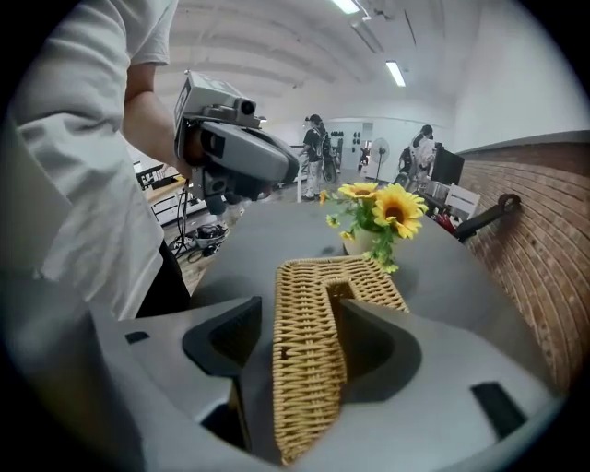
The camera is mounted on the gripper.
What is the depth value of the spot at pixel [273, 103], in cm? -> 370.6 cm
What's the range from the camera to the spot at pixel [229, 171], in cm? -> 16.3 cm
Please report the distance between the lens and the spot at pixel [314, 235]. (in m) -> 0.391 m
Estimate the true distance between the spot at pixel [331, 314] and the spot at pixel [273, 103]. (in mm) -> 5810 mm
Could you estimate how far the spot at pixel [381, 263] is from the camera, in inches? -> 8.7 in
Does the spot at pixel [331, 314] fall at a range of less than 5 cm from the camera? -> no
